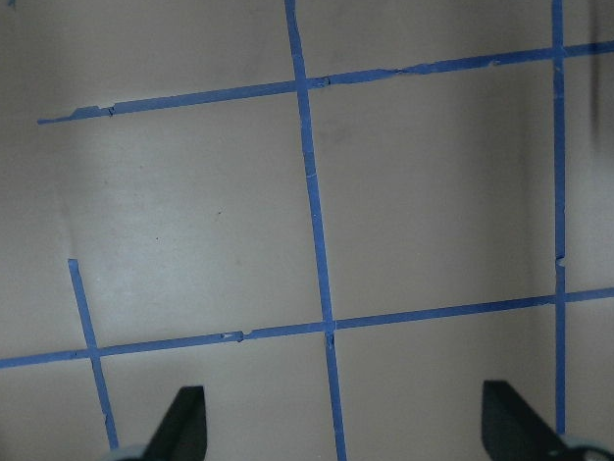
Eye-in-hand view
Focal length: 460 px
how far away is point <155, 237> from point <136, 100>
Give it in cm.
13.2
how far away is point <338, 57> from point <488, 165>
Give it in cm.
17.6
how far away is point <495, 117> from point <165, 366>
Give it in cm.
41.5
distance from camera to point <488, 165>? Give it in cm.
44.0
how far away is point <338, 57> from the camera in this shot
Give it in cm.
42.0
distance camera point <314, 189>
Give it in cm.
44.4
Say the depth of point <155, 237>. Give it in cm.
45.3
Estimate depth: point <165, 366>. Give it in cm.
48.1
